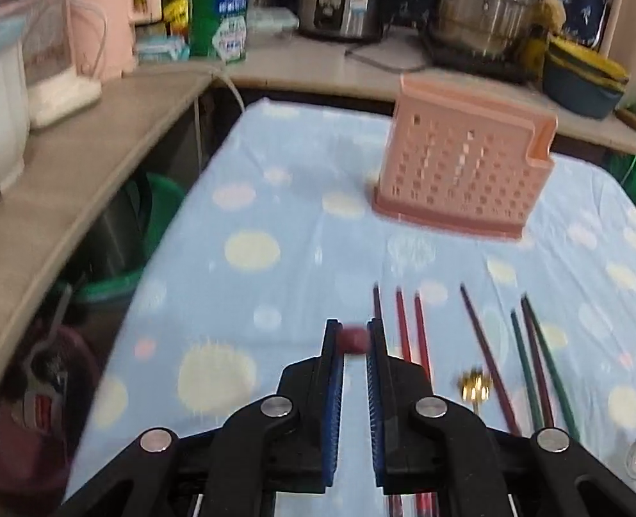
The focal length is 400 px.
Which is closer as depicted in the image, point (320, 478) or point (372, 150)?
point (320, 478)

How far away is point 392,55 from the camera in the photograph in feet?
2.801

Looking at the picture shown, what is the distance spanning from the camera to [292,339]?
1.020 ft

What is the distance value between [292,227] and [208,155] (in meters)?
0.538

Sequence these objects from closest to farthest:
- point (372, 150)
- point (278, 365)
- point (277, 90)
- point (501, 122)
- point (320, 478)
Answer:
point (320, 478), point (278, 365), point (501, 122), point (372, 150), point (277, 90)

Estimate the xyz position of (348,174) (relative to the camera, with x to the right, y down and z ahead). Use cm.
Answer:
(3.8, -10.4, 48.0)

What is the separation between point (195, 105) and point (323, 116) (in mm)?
281

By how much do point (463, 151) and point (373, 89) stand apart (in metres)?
0.381

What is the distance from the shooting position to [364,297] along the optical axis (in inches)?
13.67

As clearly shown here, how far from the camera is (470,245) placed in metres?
0.408

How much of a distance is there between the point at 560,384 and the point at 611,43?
4.009ft

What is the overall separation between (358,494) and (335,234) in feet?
0.824

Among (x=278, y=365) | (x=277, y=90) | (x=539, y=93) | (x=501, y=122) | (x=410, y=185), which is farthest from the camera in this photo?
(x=539, y=93)

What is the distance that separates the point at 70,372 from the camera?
50.8cm

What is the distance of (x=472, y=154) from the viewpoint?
35.8 cm

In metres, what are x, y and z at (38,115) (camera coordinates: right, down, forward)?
(-0.406, -0.191, 0.432)

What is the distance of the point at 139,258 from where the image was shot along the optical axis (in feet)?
2.202

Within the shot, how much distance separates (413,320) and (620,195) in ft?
1.736

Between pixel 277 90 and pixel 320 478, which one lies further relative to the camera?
pixel 277 90

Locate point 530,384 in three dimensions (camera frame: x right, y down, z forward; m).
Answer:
(0.177, 0.111, 0.289)

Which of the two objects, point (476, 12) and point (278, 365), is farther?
point (476, 12)

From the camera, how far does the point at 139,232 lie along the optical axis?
0.693 m

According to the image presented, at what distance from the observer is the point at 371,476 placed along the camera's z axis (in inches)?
9.30
